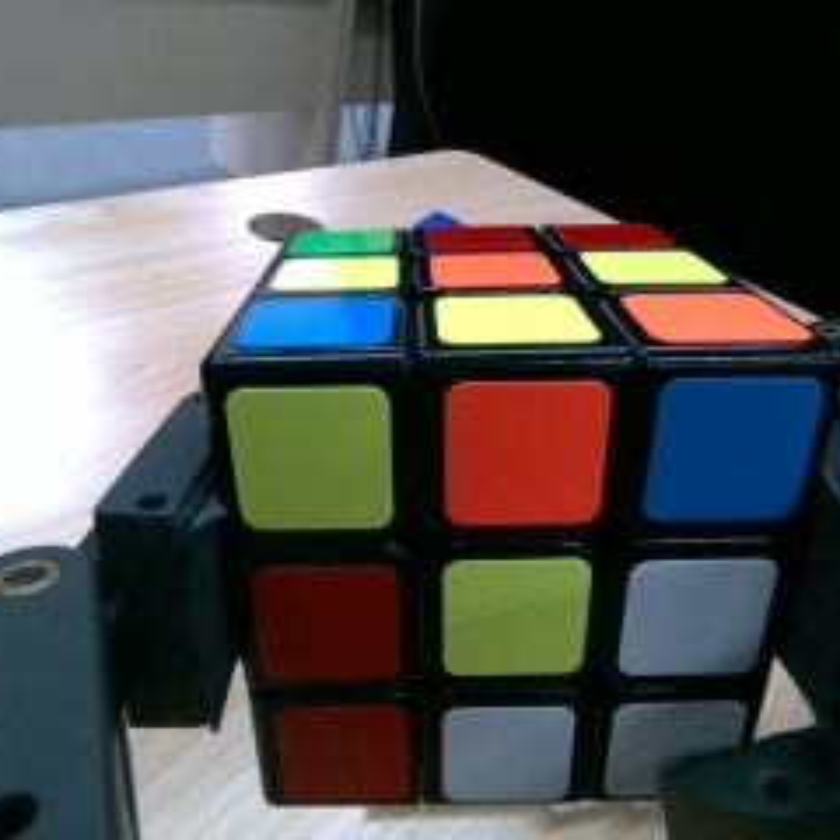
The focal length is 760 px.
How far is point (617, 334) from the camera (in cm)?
7.4
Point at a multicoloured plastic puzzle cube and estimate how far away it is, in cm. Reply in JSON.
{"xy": [519, 404], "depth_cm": 7.1}
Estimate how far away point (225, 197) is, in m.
0.508
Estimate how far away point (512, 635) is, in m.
0.081
